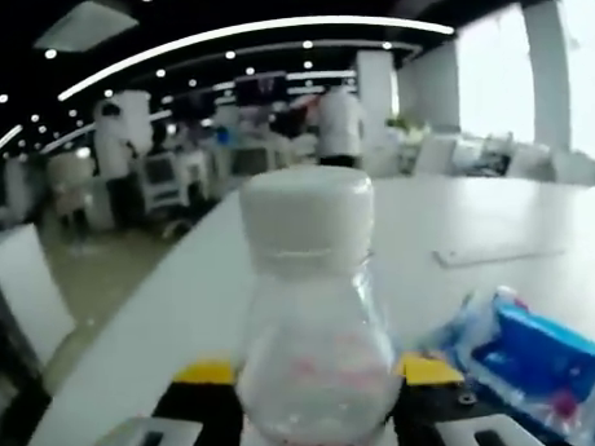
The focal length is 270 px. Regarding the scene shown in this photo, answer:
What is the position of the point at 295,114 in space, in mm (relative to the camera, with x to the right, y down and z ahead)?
(-23, -827, 1987)

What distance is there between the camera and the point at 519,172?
1.58 m

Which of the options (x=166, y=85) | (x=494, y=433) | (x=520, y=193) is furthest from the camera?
(x=166, y=85)

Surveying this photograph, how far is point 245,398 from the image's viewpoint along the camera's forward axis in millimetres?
74

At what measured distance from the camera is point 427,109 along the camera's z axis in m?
4.61

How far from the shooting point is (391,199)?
2.166 ft

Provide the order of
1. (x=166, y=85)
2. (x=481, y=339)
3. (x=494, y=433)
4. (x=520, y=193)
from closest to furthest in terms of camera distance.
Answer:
(x=494, y=433) → (x=481, y=339) → (x=520, y=193) → (x=166, y=85)

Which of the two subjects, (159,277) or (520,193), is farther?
(520,193)

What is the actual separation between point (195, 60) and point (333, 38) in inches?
102.01

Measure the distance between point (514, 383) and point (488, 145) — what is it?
9.958 ft

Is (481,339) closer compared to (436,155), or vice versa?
(481,339)

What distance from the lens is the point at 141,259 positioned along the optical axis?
2333mm

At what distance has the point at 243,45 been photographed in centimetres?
427.0

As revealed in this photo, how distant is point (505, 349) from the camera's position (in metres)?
0.15

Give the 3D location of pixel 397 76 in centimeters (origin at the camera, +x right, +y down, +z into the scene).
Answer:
(204.2, -312.9, 496.1)

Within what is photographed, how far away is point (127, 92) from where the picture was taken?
4.29 meters

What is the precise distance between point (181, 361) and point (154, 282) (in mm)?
186

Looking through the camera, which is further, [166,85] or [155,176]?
[166,85]

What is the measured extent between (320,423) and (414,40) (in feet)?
19.28

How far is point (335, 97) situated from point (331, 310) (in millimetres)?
2589

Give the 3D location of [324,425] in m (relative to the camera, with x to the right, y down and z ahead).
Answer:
(0.007, 0.059, 0.064)

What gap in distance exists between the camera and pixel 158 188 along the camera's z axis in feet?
8.09

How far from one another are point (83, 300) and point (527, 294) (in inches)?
102.77
